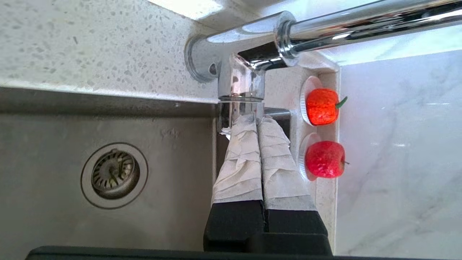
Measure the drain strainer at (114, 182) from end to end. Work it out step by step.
Physical span ≈ 11.4 cm
Edge pixels: (114, 143), (114, 208)
Span in pixels = 208 − 143 = 65 px
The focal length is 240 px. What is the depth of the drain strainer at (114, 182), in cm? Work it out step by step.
Distance = focal length × physical span ÷ span in pixels = 240 × 11.4 ÷ 65 = 42.1 cm
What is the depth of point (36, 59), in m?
0.169
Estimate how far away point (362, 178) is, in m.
0.512
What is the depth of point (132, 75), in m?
0.224
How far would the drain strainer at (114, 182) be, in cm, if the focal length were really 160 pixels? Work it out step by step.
Distance = focal length × physical span ÷ span in pixels = 160 × 11.4 ÷ 65 = 28.1 cm
